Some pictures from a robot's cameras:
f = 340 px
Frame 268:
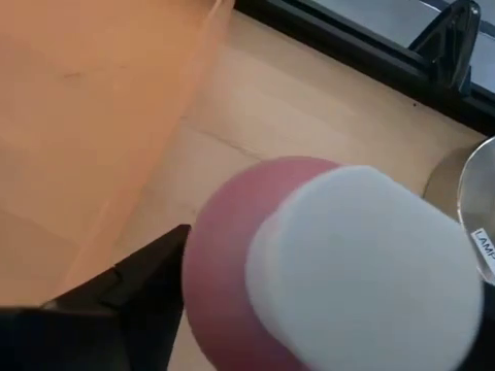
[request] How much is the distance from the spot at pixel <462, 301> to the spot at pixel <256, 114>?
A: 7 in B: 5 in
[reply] A
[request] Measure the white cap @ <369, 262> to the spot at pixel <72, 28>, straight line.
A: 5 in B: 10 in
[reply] B
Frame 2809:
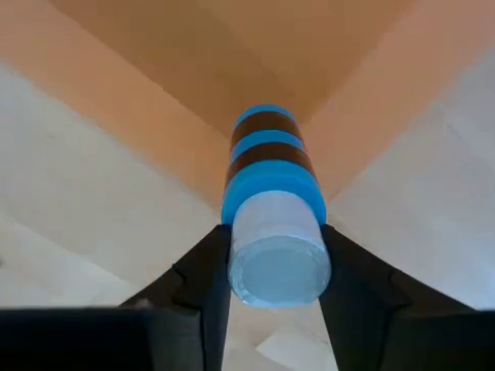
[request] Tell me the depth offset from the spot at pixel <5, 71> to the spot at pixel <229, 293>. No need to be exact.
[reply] -4 in.
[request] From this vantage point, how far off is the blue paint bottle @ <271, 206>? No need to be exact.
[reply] 4 in.
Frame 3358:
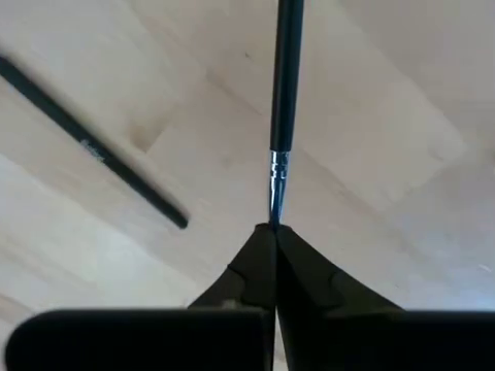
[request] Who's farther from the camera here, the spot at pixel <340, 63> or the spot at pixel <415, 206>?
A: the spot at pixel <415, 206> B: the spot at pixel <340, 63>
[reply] A
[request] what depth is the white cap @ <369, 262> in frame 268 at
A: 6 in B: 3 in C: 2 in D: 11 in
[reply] C
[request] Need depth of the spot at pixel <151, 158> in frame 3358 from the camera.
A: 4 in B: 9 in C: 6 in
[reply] C
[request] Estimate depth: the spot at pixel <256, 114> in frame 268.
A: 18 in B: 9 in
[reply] B
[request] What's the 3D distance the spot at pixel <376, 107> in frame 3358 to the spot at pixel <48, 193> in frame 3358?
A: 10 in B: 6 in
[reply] B
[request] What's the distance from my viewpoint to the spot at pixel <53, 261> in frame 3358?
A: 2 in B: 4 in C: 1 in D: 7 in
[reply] D
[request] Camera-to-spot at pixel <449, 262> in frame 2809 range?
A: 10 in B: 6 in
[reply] A
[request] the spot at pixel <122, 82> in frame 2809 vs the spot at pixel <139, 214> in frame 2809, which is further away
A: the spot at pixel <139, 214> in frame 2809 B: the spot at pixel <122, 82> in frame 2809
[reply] A
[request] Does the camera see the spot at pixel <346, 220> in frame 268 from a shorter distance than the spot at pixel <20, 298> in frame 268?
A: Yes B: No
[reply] A
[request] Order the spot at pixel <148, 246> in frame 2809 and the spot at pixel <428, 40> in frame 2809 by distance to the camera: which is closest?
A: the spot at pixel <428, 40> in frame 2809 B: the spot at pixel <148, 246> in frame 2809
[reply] A
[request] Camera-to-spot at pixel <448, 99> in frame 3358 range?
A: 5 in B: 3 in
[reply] A
